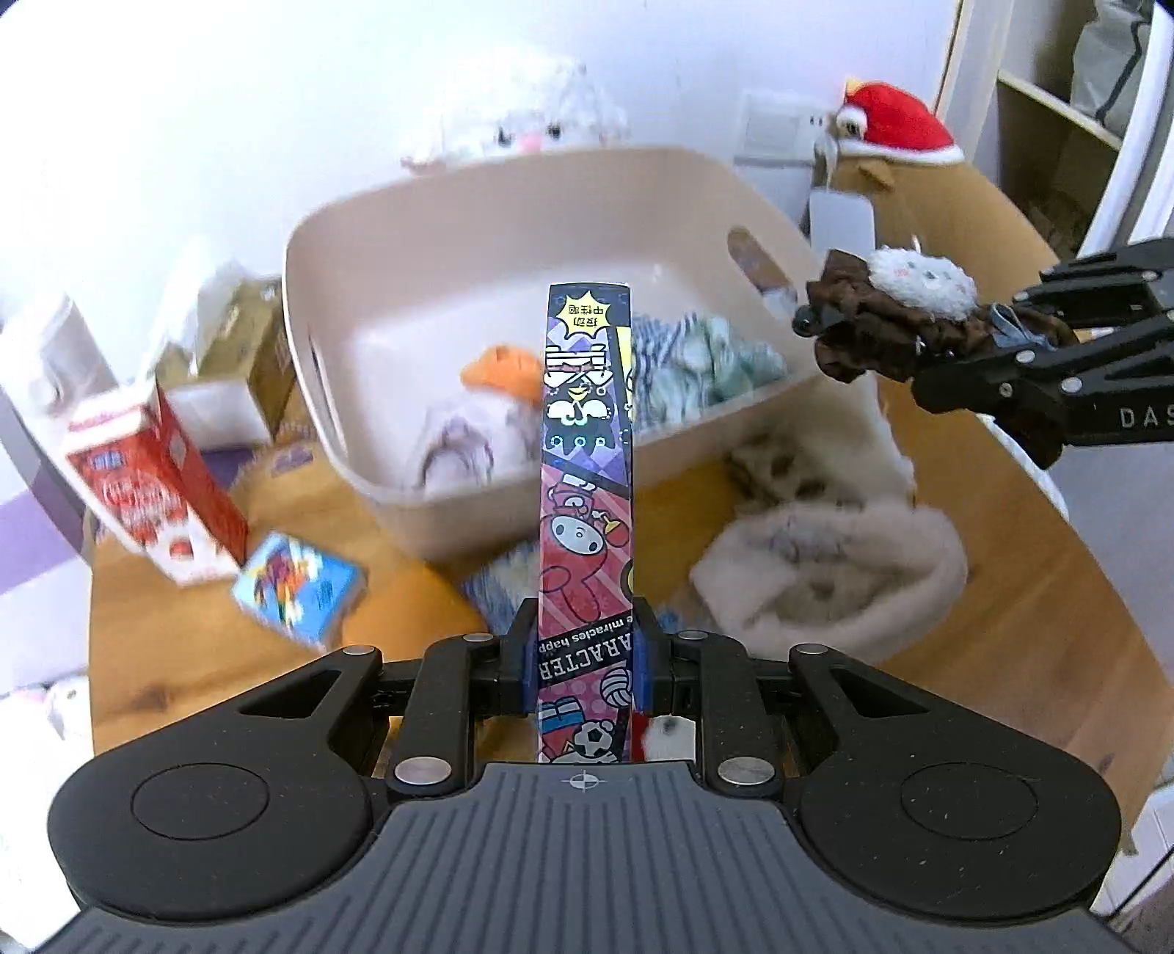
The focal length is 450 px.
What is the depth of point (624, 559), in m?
0.115
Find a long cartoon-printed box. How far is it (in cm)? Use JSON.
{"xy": [585, 470], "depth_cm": 12.0}
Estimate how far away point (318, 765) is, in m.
0.050
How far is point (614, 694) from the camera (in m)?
0.109
